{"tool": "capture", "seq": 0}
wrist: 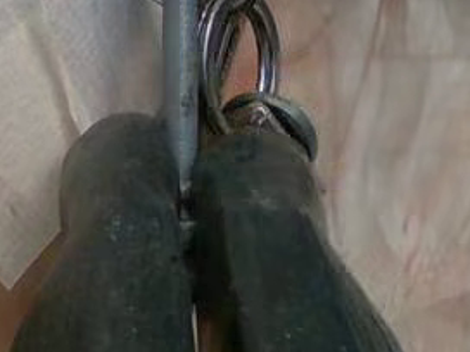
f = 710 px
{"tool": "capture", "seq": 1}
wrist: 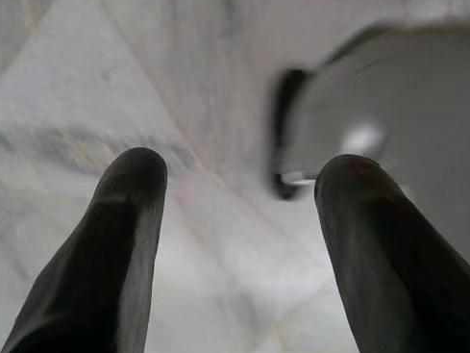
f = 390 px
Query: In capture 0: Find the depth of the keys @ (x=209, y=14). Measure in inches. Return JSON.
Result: {"estimate_in": 4.6}
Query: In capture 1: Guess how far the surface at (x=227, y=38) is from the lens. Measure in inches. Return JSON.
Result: {"estimate_in": 21.8}
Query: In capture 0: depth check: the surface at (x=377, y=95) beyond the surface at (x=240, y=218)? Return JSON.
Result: {"estimate": true}
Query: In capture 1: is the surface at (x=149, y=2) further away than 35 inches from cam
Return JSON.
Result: {"estimate": false}
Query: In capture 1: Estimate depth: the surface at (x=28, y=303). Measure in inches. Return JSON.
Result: {"estimate_in": 2.3}
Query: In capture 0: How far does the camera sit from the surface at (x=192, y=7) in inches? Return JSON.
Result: {"estimate_in": 4.4}
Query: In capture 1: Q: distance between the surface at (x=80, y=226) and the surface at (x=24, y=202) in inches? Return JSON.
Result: {"estimate_in": 25.9}
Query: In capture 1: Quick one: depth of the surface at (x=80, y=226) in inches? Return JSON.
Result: {"estimate_in": 2.7}
